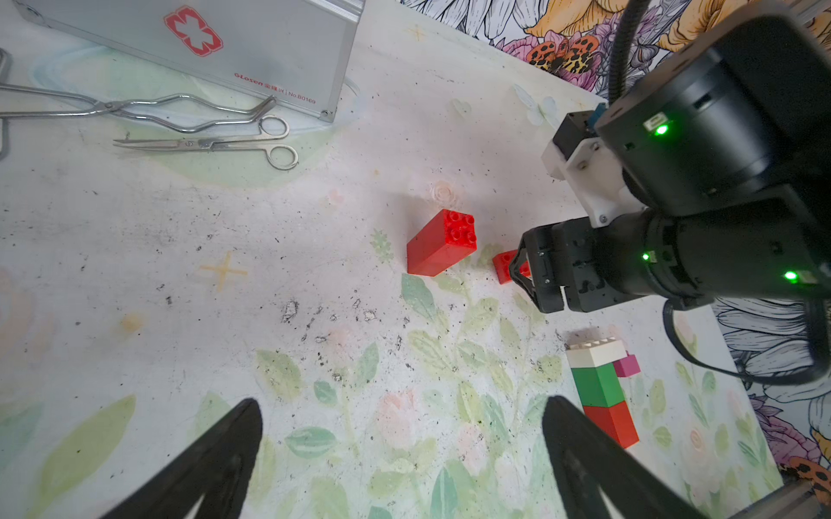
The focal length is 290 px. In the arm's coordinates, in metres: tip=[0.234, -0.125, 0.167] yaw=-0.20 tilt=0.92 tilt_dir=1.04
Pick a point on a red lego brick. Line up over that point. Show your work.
Red lego brick: pixel (442, 244)
Where the gripper would land: (326, 392)
Error right in the image ~ 0.074 m
Error up in the image ~ 0.107 m
Image right, in the arm's axes = (cos(yaw), sin(yaw)) = (cos(-0.20), sin(-0.20)) = (0.980, -0.199)
Image up, in the arm's axes = (-sin(yaw), cos(yaw)) = (0.199, 0.980)
Move = error right * image right + error up * image up = 0.074 * (0.980, -0.199) + 0.107 * (0.199, 0.980) = (0.094, 0.090) m
Goal = tip + move = (0.234, -0.125) + (0.094, 0.090) = (0.328, -0.035) m
Distance to move = sqrt(0.094**2 + 0.090**2) = 0.130 m
Already lined up (within 0.02 m)? 0.130 >= 0.02, so no
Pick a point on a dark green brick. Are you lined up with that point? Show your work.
Dark green brick: pixel (595, 381)
Where the gripper would land: (326, 392)
Error right in the image ~ 0.291 m
Error up in the image ~ 0.006 m
Image right, in the arm's axes = (cos(yaw), sin(yaw)) = (cos(-0.20), sin(-0.20)) = (0.980, -0.199)
Image up, in the arm's axes = (-sin(yaw), cos(yaw)) = (0.199, 0.980)
Move = error right * image right + error up * image up = 0.291 * (0.980, -0.199) + 0.006 * (0.199, 0.980) = (0.286, -0.052) m
Goal = tip + move = (0.234, -0.125) + (0.286, -0.052) = (0.520, -0.177) m
Distance to move = sqrt(0.286**2 + (-0.052)**2) = 0.291 m
Lined up (within 0.02 m)? 0.291 >= 0.02, so no
